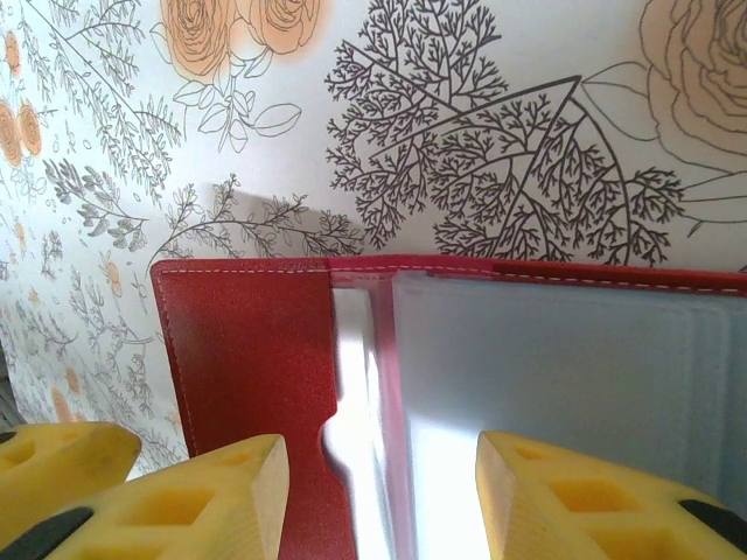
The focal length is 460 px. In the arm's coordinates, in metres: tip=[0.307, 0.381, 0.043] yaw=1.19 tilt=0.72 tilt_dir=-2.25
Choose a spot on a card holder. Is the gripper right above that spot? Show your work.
Card holder: at (246, 351)
Spot straight below the gripper: (432, 415)
Gap right in the image ~ -0.053 m
Gap up in the image ~ 0.007 m
Image right, in the arm's axes = (cos(yaw), sin(yaw)) = (cos(1.19), sin(1.19)) = (0.372, 0.928)
Image up, in the arm's axes = (-sin(yaw), cos(yaw)) = (-0.928, 0.372)
Move = gap right * image right + gap up * image up = -0.053 * (0.372, 0.928) + 0.007 * (-0.928, 0.372) = (-0.026, -0.047) m
New position = tip + move = (0.307, 0.381) + (-0.026, -0.047) = (0.281, 0.334) m
Length of the move = sqrt((-0.026)**2 + (-0.047)**2) = 0.054 m
Lined up (within 0.02 m)? 0.054 >= 0.02, so no
